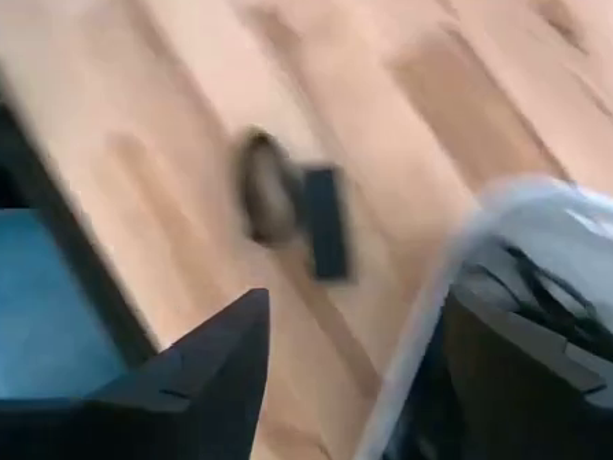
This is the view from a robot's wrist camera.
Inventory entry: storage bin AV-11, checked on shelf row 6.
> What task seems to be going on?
The gripper seems to be moving small dark items between the wooden surface and a white container.
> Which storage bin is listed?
The listed storage bin is AV-11.
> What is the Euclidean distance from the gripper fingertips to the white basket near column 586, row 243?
~16.1 centimeters
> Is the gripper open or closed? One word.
Open.
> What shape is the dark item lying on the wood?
It has a rounded loop joined to a narrow rectangular part.
